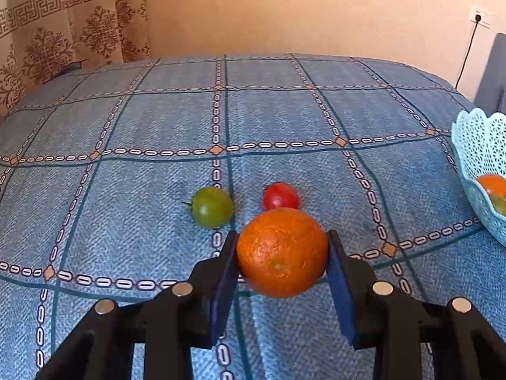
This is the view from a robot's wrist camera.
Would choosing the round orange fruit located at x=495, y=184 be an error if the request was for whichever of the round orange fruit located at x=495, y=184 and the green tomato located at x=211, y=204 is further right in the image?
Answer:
No.
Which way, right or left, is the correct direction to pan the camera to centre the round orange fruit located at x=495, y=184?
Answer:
Right.
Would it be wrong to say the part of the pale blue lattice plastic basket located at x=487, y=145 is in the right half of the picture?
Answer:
No.
